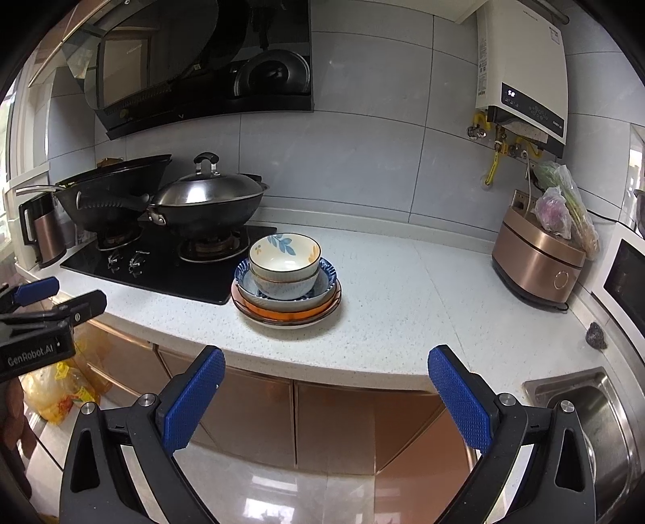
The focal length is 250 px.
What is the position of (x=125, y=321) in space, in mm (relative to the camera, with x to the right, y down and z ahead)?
(-376, 88, 356)

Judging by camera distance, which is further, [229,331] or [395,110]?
[395,110]

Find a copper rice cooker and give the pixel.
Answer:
(540,262)

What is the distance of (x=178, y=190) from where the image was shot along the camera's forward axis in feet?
1.435

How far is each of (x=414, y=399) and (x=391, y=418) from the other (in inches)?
3.33

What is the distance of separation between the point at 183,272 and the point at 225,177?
230 millimetres

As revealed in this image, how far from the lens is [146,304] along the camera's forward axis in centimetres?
39.4

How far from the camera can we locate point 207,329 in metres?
0.369

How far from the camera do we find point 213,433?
2.025 feet

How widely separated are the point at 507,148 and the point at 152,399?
0.931 m

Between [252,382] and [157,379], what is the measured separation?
0.952ft

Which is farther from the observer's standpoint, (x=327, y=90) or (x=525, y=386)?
(x=327, y=90)

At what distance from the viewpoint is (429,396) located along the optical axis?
14.65 inches

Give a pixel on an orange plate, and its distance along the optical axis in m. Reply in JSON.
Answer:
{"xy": [283, 315], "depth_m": 0.356}

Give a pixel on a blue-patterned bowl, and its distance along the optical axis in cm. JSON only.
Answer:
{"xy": [327, 271], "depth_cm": 42.7}

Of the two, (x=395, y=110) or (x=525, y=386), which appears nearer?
(x=525, y=386)

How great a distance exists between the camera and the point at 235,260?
55.8cm

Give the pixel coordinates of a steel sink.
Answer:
(588, 407)

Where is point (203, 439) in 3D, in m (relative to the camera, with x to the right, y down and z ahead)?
(-0.445, 0.605, 0.688)

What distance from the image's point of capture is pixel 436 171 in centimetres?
68.2

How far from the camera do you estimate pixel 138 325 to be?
0.351 m

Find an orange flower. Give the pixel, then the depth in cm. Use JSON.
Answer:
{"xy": [284, 253], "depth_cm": 43.6}
